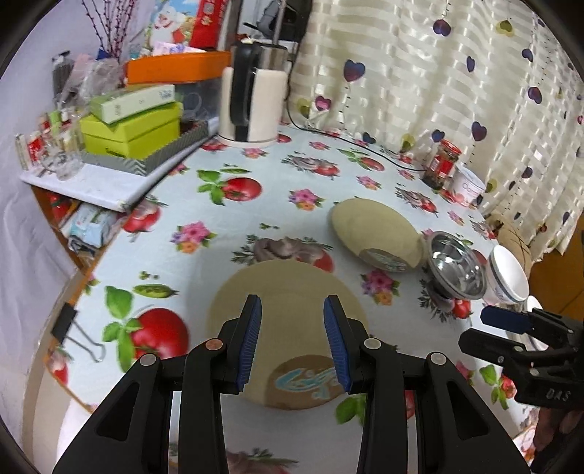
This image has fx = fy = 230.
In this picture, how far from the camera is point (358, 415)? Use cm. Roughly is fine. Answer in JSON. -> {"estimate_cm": 16}
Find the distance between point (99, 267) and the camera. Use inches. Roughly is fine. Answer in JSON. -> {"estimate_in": 8}
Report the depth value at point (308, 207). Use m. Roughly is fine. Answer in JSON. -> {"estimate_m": 0.34}
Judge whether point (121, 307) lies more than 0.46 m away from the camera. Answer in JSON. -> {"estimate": false}
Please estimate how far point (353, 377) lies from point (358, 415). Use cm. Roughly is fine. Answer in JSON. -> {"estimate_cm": 15}
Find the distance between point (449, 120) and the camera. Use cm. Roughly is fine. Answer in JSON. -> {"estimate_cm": 46}
